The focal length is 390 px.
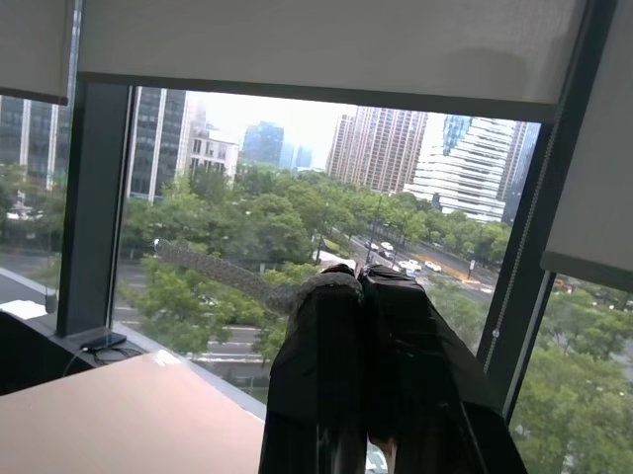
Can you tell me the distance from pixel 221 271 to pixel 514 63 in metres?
0.475

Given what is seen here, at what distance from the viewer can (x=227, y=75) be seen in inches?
27.00

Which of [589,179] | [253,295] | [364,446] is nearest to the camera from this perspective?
[364,446]

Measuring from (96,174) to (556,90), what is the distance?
953 mm

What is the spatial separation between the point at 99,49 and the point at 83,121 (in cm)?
17.0

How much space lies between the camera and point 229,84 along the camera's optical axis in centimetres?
69.1

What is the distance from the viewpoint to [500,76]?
44.7 cm

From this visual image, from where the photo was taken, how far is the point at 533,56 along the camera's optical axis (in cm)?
42.9

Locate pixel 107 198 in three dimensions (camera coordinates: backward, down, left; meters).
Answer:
(-0.989, -0.104, 0.493)

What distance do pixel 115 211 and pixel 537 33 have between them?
95.4 cm

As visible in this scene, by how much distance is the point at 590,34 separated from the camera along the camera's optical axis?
0.398 meters

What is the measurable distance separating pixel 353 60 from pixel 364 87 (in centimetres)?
4.1

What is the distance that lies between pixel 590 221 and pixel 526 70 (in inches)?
7.17

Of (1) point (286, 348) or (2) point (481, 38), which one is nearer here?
(1) point (286, 348)

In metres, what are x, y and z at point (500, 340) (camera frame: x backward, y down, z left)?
(-0.524, 0.136, -0.268)

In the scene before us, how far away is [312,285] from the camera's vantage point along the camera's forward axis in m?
0.088

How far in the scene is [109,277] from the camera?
1042 mm

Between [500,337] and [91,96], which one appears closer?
[500,337]

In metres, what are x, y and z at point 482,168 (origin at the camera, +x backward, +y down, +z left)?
(-0.596, -0.110, -0.276)

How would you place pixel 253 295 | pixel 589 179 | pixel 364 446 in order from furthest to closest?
pixel 589 179, pixel 253 295, pixel 364 446

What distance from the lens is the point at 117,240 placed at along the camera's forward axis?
1031 mm

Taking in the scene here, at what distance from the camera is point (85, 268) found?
3.271 feet

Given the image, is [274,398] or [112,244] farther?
[112,244]
